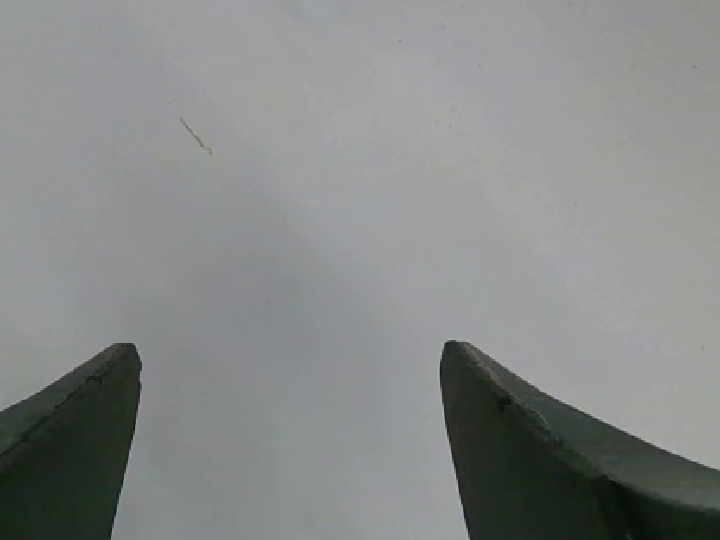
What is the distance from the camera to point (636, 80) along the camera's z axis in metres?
0.31

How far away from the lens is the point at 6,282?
0.32 m

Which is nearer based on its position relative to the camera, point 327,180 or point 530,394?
point 530,394

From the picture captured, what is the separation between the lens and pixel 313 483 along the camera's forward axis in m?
0.30

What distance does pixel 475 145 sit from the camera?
0.31 meters

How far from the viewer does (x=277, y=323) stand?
310mm

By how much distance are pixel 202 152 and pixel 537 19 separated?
0.17m

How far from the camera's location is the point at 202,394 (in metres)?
0.31

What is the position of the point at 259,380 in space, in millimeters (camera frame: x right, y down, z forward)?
(-47, 50, 308)

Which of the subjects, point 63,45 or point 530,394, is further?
point 63,45

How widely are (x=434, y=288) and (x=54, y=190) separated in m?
0.19

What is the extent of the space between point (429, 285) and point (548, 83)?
0.10 metres

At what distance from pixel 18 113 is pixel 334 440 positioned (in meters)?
0.22

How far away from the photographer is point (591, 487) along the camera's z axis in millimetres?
80

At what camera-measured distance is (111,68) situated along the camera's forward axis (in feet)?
1.05

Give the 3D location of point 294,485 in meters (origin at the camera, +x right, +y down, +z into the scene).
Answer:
(-0.030, 0.097, 0.304)

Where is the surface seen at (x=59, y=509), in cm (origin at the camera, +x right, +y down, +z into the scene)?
(-4.5, 3.6, 9.6)

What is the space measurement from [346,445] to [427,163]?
134 millimetres

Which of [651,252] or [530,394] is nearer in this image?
[530,394]

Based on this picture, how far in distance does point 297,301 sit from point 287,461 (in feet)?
0.24

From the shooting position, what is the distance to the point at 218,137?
31.6 cm
